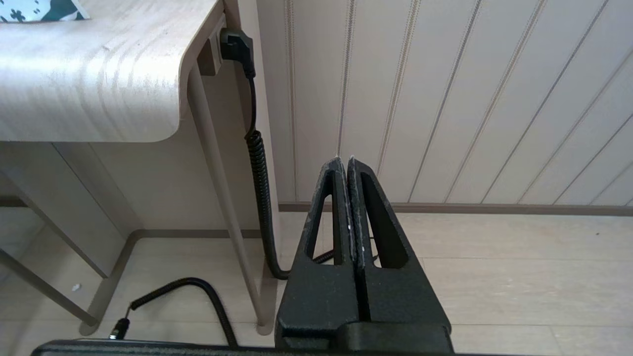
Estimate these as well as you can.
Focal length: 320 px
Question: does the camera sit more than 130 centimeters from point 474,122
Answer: no

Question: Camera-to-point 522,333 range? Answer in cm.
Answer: Looks like 83.5 centimeters.

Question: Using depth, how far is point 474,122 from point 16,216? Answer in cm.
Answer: Roughly 155.8 centimeters.

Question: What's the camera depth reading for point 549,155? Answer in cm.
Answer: About 91.8 centimeters.

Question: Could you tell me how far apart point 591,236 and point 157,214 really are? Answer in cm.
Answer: About 138.2 centimeters.

